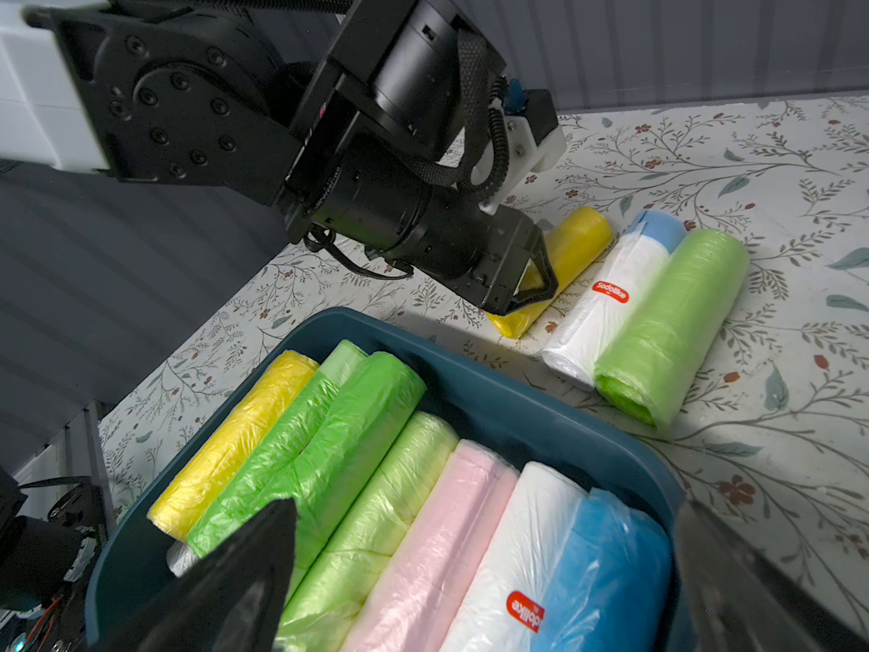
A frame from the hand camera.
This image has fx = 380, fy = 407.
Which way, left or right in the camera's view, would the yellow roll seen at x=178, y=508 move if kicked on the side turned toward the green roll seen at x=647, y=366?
left
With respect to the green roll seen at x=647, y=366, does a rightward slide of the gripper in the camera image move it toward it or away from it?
toward it
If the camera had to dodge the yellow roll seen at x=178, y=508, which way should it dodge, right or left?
right
